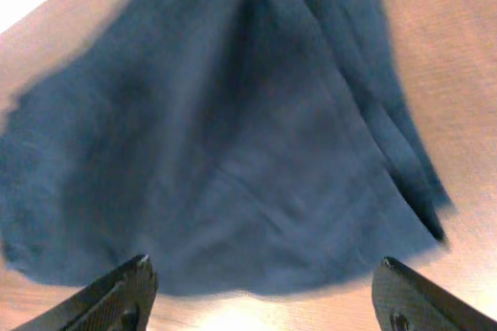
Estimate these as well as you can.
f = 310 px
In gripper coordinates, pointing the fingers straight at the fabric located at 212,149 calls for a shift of 1.8 inches to the left and 1.3 inches down.
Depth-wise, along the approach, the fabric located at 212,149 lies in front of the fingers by 6.9 inches.
